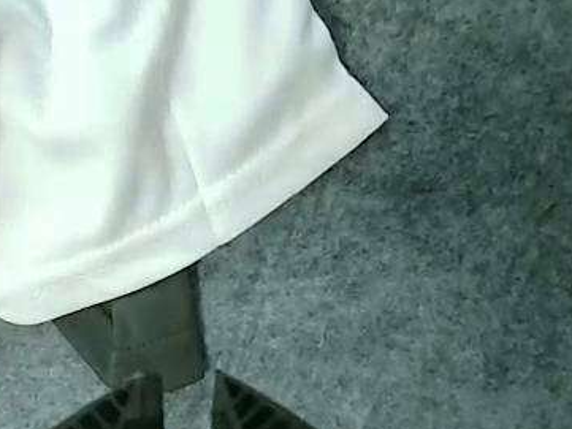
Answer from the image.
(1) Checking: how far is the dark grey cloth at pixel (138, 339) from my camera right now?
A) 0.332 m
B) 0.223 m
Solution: B) 0.223 m
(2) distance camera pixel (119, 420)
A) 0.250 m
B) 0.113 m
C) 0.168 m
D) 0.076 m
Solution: B) 0.113 m
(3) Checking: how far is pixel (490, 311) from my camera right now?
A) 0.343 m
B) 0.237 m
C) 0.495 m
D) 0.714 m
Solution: B) 0.237 m
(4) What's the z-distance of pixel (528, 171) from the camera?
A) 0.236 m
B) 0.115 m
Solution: A) 0.236 m
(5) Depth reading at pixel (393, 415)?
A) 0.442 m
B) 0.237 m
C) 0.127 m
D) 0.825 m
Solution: B) 0.237 m
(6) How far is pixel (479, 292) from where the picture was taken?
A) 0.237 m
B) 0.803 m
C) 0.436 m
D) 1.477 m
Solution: A) 0.237 m
